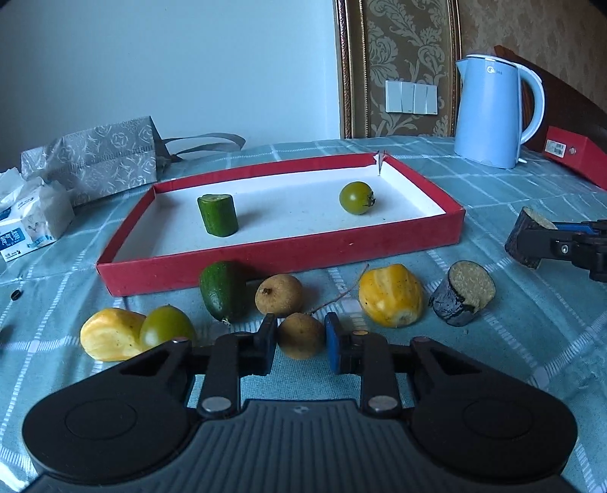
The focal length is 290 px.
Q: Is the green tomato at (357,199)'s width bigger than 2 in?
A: No.
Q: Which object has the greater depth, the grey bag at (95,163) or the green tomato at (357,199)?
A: The grey bag.
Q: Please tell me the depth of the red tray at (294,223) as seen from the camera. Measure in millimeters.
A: 282 mm.
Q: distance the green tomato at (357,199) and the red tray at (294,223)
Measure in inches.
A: 2.6 in.
